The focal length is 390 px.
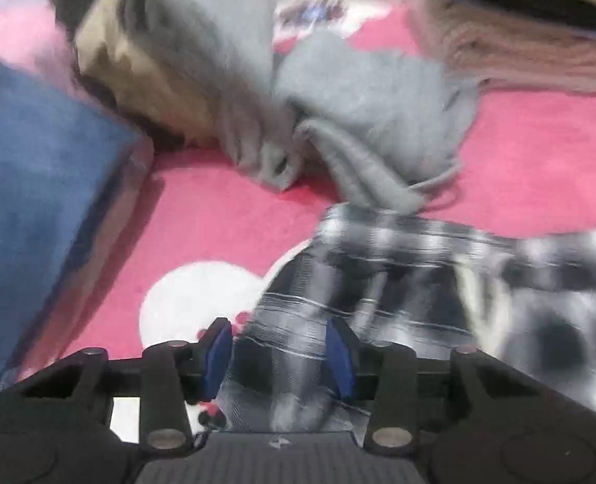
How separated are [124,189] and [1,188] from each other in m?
0.11

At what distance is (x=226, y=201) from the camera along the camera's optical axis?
1.028ft

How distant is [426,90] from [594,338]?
228 mm

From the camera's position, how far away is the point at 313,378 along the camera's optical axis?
188mm

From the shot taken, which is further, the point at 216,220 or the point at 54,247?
the point at 216,220

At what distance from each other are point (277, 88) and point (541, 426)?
0.847ft

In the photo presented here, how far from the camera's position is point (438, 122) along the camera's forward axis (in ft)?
0.90

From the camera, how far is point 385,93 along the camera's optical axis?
266 millimetres

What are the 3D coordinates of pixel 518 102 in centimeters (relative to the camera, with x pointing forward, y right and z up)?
(32.3, 22.3, 13.8)

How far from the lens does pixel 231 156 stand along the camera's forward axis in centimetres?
33.1

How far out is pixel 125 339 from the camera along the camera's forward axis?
0.24 m

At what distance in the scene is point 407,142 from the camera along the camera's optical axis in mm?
245

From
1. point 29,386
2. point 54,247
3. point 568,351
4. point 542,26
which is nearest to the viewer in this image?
point 29,386

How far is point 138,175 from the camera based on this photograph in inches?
12.47

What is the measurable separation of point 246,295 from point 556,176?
26.0cm

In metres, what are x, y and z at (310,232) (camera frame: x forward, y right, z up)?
(0.277, 0.009, 0.007)

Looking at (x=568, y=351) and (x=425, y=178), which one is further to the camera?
(x=425, y=178)
